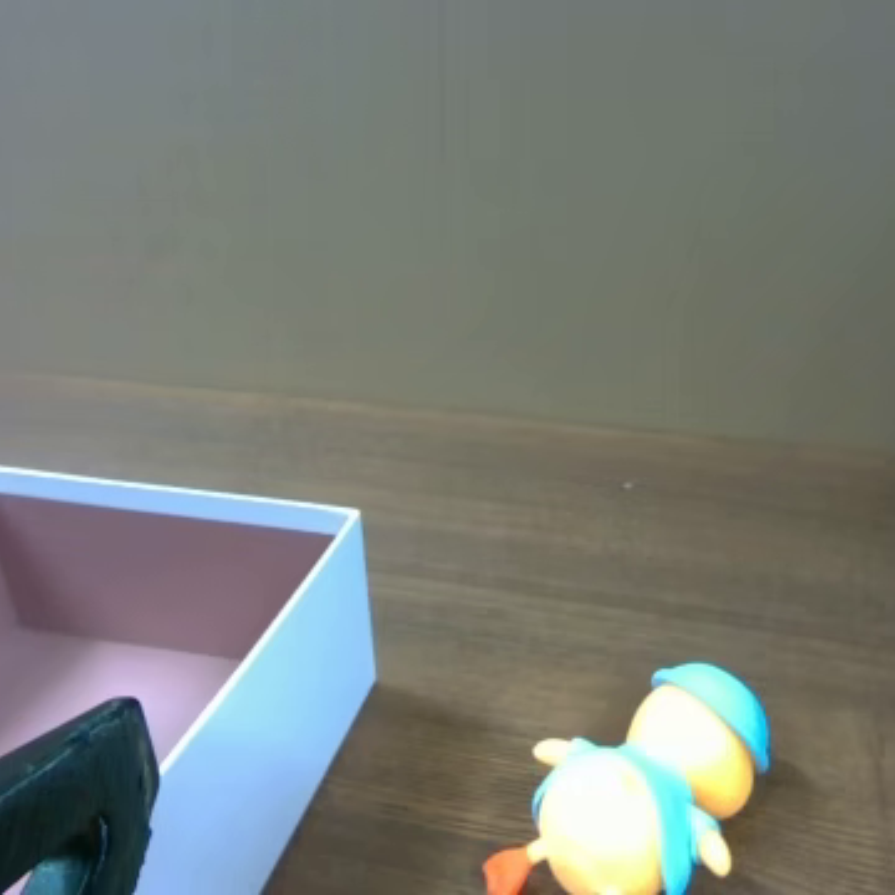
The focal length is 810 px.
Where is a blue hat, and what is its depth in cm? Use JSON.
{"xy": [697, 679], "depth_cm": 31.2}
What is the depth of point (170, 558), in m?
0.361
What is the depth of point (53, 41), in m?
0.595
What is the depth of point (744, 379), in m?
0.610
